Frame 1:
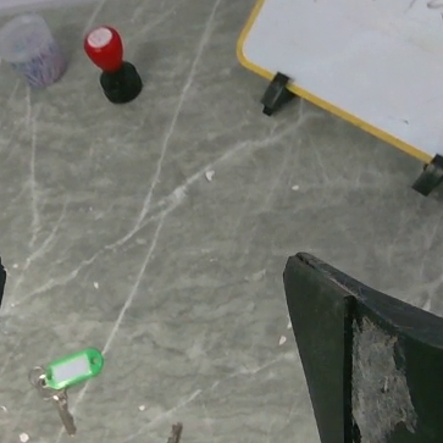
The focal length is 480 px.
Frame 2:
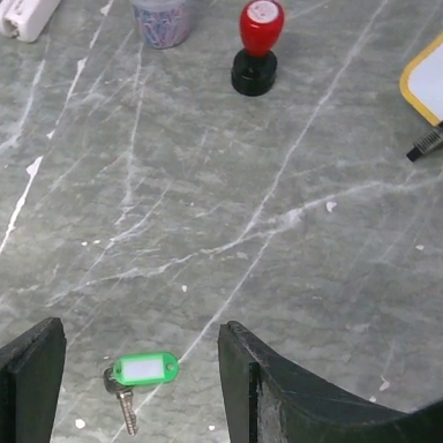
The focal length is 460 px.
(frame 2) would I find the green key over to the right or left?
left
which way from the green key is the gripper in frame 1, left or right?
right
